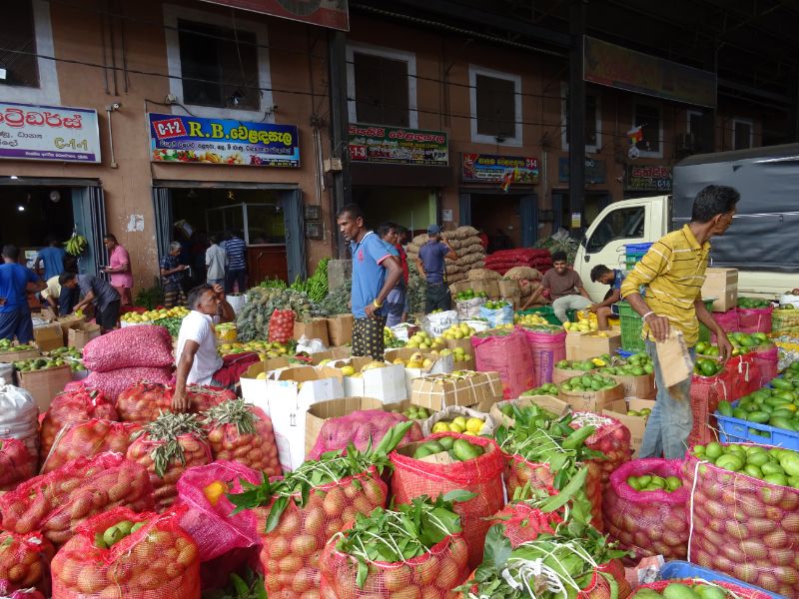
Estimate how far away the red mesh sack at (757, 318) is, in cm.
593.4
